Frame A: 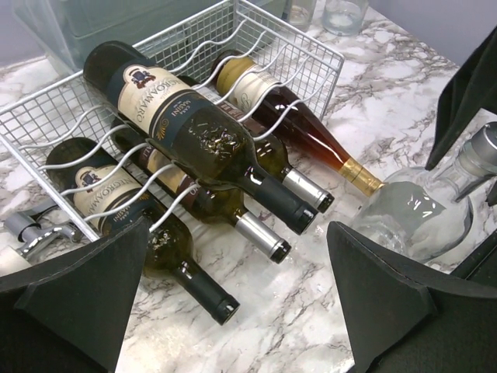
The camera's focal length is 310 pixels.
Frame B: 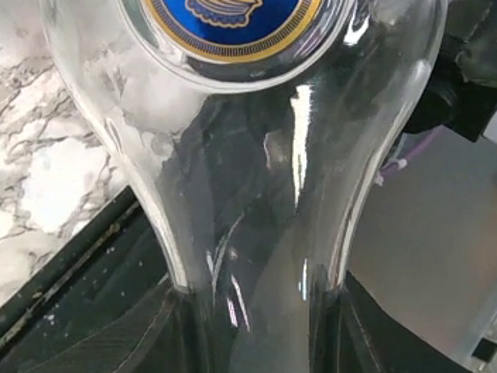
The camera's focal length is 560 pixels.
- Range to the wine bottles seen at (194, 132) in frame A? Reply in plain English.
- The wine bottles seen at (194, 132) in frame A sits 0.28 meters from the camera.
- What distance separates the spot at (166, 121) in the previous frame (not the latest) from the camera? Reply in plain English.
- The distance between the camera and the spot at (166, 121) in the previous frame (not the latest) comes out to 0.29 meters.
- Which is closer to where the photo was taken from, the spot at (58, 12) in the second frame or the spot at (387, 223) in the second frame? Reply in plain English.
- Looking at the spot at (58, 12) in the second frame and the spot at (387, 223) in the second frame, what sits nearer the lens is the spot at (58, 12) in the second frame.
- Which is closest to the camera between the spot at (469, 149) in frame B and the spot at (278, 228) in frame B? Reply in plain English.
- Out of the spot at (469, 149) in frame B and the spot at (278, 228) in frame B, closest to the camera is the spot at (278, 228) in frame B.
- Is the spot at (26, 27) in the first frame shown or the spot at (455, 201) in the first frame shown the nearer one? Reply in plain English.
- In the depth comparison of the spot at (26, 27) in the first frame shown and the spot at (455, 201) in the first frame shown, the closer one is the spot at (455, 201) in the first frame shown.
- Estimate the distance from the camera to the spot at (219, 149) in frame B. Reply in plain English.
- The camera sees the spot at (219, 149) in frame B at a depth of 0.10 meters.
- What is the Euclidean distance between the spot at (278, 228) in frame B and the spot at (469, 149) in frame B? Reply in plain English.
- As the crow flies, the spot at (278, 228) in frame B to the spot at (469, 149) in frame B is 0.55 meters.
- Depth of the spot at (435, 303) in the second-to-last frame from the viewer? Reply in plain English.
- The camera depth at the spot at (435, 303) in the second-to-last frame is 0.06 meters.
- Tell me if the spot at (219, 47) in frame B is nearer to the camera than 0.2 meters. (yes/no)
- Yes.
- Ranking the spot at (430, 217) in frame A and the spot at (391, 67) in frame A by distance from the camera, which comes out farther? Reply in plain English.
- Of the spot at (430, 217) in frame A and the spot at (391, 67) in frame A, the one farther from the camera is the spot at (391, 67) in frame A.
